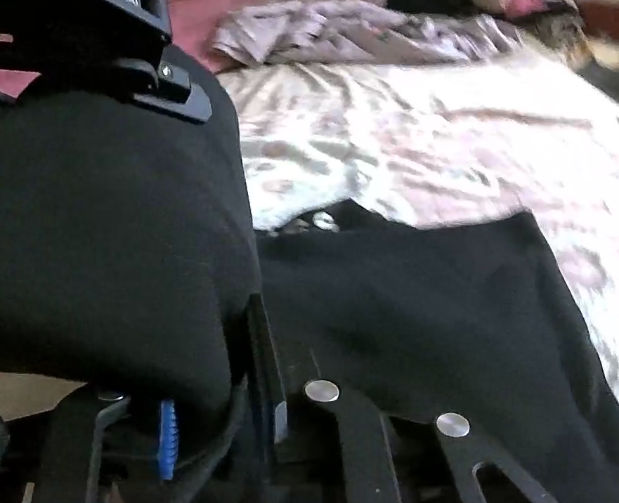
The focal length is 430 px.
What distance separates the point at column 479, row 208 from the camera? 357 millimeters
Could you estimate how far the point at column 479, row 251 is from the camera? 271 millimeters
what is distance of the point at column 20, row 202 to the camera 79 millimeters
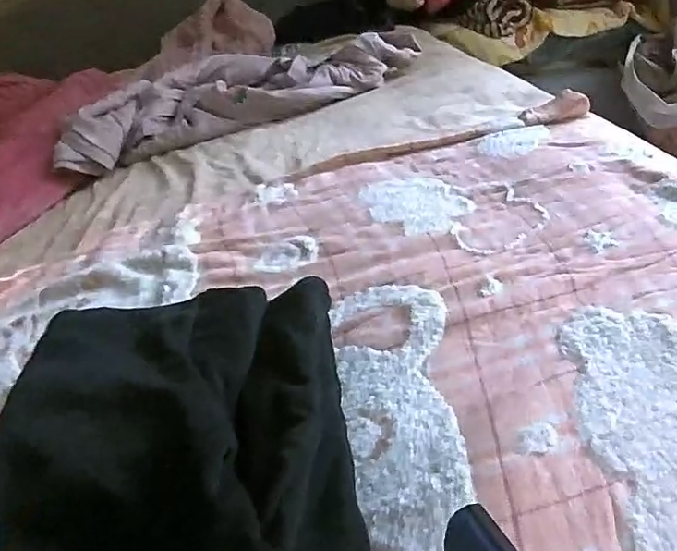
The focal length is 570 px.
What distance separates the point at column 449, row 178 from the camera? 550 millimeters
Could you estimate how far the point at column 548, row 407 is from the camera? 265 millimeters
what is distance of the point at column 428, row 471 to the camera 251 millimeters
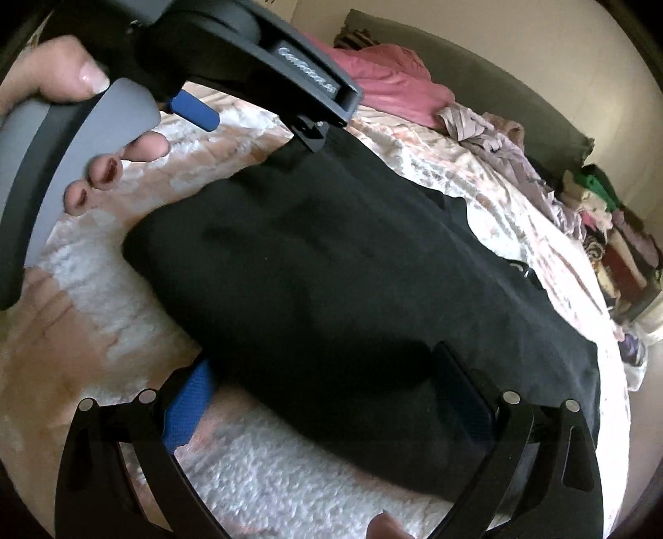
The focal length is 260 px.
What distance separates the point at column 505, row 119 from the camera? 1082 millimeters
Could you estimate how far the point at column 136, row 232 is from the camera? 101 millimeters
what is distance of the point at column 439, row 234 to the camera 182 millimeters
